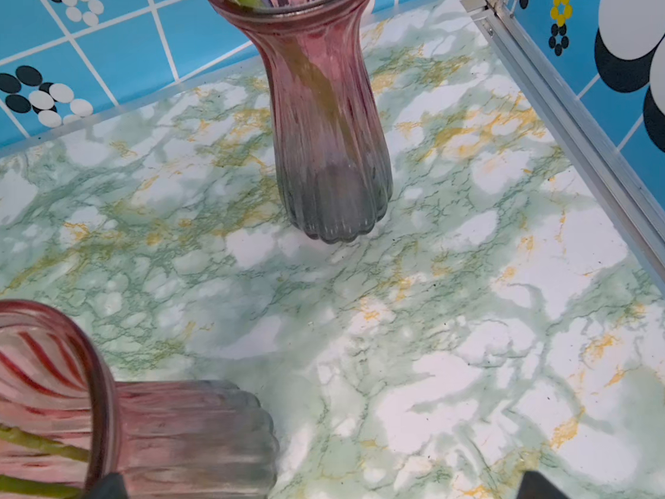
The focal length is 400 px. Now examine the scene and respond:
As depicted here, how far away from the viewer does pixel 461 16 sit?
1.598ft

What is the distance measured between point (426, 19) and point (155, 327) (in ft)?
1.446

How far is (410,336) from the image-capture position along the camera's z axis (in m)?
0.329

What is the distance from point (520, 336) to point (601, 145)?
21.9cm

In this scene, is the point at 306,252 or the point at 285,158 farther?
the point at 306,252

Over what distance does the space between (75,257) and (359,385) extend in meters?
0.306

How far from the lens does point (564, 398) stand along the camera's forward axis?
0.988 ft

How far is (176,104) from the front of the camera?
0.466m

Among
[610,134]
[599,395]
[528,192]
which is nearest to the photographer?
[599,395]

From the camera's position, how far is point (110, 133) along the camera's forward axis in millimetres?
457

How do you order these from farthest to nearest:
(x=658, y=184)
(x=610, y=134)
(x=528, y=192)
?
(x=610, y=134)
(x=658, y=184)
(x=528, y=192)

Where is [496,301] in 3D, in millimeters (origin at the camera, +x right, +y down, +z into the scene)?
(135, 41, 336)

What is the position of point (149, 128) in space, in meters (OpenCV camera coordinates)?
(-0.212, -0.130, 0.454)

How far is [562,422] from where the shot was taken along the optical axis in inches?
11.57

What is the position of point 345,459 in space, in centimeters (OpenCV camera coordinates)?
(1.0, 14.7, 29.2)

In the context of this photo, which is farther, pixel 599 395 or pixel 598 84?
pixel 598 84

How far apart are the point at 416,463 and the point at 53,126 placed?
22.13 inches

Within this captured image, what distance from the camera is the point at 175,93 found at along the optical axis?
1.555 feet

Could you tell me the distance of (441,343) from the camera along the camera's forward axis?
0.325 m

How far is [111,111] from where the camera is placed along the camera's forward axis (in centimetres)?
47.0

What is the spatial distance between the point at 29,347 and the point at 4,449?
45mm

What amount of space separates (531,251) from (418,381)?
0.146 metres

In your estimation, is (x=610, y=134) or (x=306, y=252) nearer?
(x=306, y=252)
